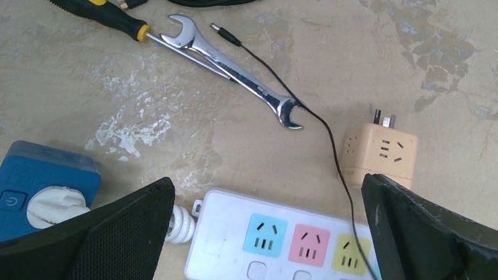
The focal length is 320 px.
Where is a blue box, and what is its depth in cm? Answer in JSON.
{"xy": [35, 187], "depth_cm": 21.4}
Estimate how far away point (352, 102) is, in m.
0.34
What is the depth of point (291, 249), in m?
0.28
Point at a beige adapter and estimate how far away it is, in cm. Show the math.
Pixel: (382, 150)
Opposite edges: (343, 147), (416, 150)
Size in pixels = sqrt((416 - 343)^2 + (150 - 147)^2) = 73 px
Actual size: about 7.0 cm
Depth = focal length * actual size / size in pixels = 320 * 7.0 / 73 = 30.7 cm
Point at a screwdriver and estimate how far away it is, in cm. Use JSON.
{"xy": [84, 1], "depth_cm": 28.2}
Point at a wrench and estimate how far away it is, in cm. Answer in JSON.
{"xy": [231, 69], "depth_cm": 32.0}
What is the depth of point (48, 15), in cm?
29.8
